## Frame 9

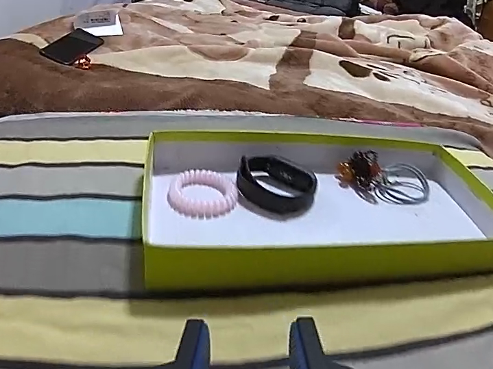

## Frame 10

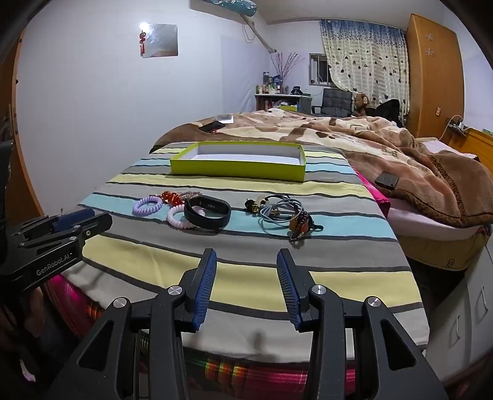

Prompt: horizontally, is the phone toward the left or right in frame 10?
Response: right

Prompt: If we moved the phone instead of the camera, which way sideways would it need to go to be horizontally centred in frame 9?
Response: right

